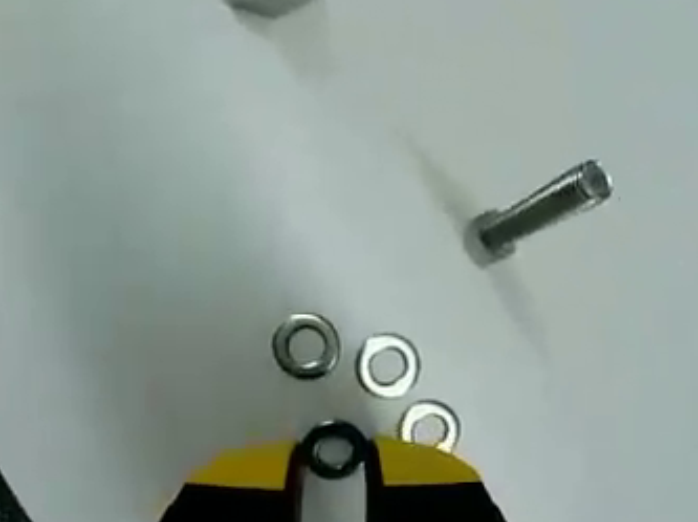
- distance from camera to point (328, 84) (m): 0.144
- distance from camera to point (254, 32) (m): 0.145
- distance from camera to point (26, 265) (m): 0.124
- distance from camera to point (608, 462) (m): 0.134
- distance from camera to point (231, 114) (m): 0.139
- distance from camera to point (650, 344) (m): 0.142
